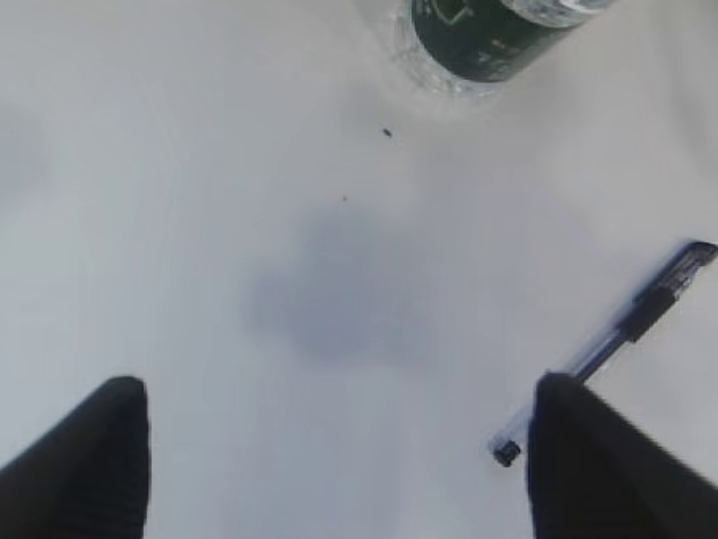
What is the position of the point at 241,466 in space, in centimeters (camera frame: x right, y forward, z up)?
(-4.5, 30.3, -7.5)

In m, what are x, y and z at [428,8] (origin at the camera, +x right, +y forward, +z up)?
(0.028, 0.308, 0.104)

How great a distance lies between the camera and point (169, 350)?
0.982ft

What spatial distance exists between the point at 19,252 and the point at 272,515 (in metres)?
0.137

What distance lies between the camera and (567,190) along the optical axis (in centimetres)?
36.7

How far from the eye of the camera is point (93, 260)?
0.294 metres

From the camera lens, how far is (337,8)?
13.41 inches

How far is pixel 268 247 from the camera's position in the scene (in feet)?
1.040

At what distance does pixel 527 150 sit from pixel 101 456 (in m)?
0.298

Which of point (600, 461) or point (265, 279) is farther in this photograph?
point (265, 279)

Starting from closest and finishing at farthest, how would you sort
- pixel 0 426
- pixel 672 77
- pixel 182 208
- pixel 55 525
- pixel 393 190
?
pixel 55 525
pixel 0 426
pixel 182 208
pixel 393 190
pixel 672 77

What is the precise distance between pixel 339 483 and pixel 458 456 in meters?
0.053

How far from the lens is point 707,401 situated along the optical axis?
0.377m

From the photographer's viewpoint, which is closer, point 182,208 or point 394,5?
point 182,208

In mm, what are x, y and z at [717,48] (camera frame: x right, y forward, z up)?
(183, 408, 114)

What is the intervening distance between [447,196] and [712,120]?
0.505 feet

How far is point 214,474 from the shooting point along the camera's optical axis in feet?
0.982

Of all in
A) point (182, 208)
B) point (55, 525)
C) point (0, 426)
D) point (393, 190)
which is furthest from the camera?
point (393, 190)

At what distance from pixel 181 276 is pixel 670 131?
249 millimetres

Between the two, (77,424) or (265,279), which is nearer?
(77,424)

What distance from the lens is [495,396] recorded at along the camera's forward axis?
342 millimetres

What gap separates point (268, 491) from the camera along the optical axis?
0.305m

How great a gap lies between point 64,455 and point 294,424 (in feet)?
0.729
